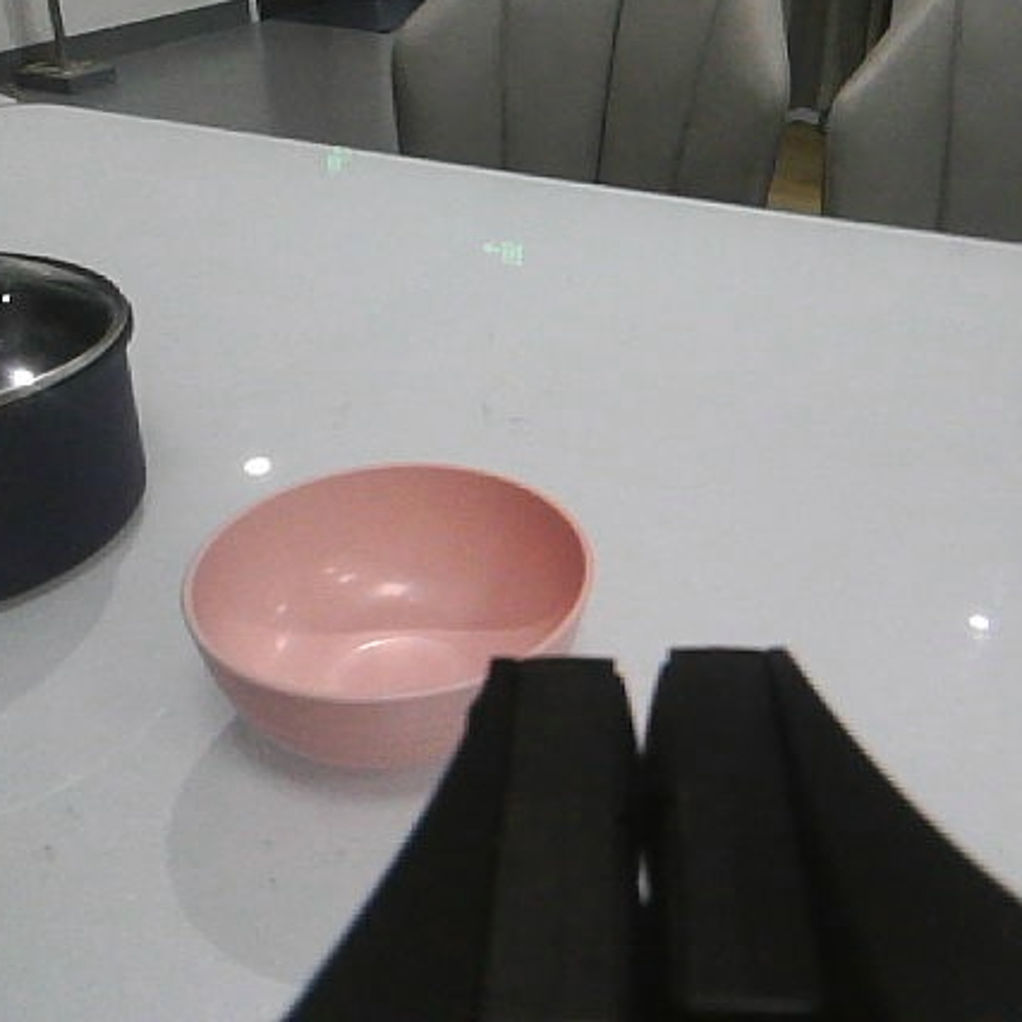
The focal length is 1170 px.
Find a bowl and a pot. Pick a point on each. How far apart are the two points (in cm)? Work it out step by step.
Bowl: pixel (350, 609), depth ≈ 43.8 cm
Pot: pixel (1, 465), depth ≈ 43.0 cm
Offset in the image plane ≈ 13.5 cm
Depth offset = 43.8 - 43.0 = 0.8 cm
Distance = √(offset in the image plane² + depth offset²) = √(13.5² + 0.8²) = 13.5 cm
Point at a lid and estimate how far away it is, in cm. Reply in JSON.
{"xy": [1, 326], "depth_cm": 49.3}
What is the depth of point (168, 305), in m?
0.726
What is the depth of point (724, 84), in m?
1.264
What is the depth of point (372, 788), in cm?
38.9
